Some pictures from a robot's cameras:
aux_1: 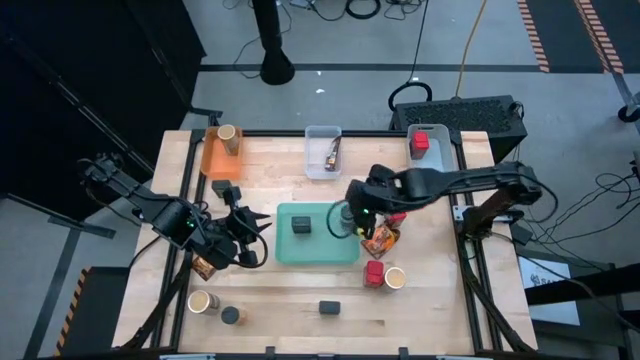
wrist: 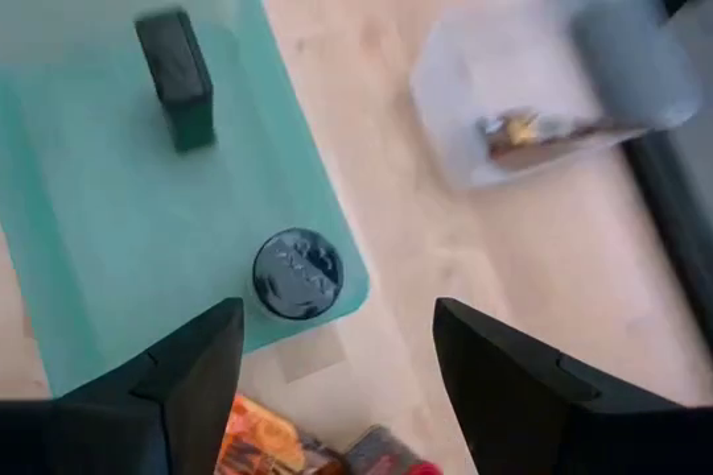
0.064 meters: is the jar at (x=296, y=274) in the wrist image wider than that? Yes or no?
no
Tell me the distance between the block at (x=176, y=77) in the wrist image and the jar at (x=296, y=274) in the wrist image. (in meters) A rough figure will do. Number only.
0.13
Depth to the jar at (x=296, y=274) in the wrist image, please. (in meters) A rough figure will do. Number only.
0.20
